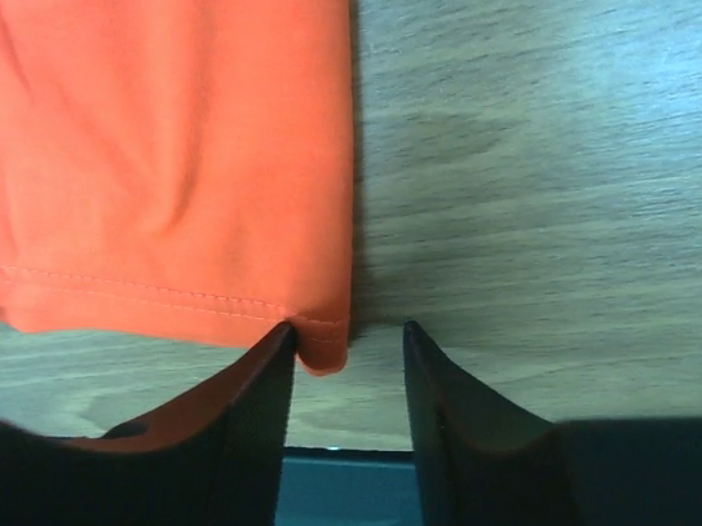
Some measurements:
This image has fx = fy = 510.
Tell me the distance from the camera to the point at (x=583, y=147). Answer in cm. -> I'd estimate 10.9cm.
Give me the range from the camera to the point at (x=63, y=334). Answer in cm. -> It's 19.4cm away.
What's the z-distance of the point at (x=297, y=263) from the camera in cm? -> I'd say 13.6cm.
